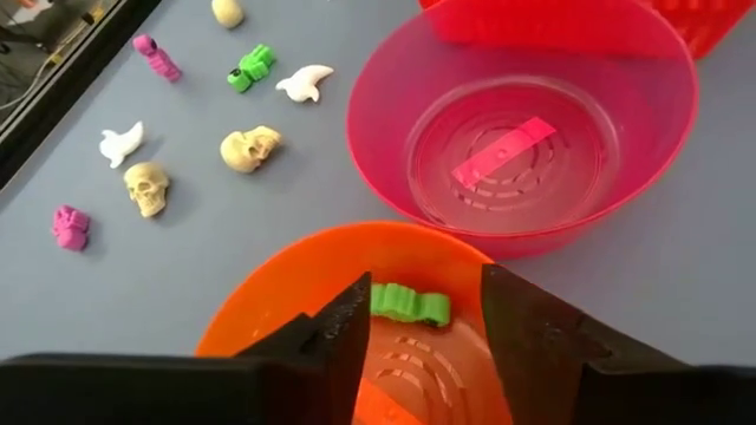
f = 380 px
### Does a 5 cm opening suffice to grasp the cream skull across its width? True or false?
true

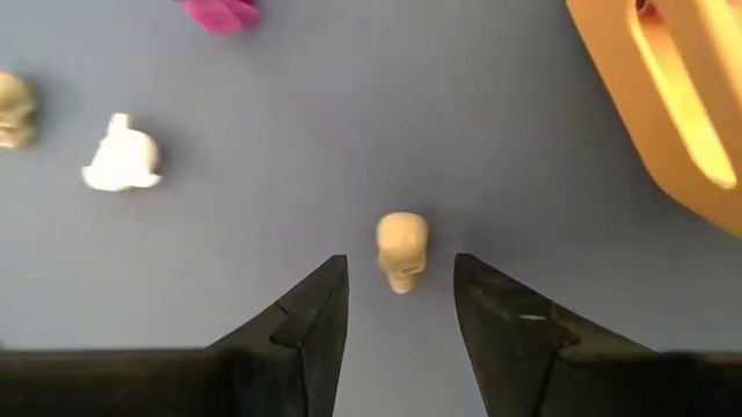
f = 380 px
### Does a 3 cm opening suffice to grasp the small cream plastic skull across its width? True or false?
true

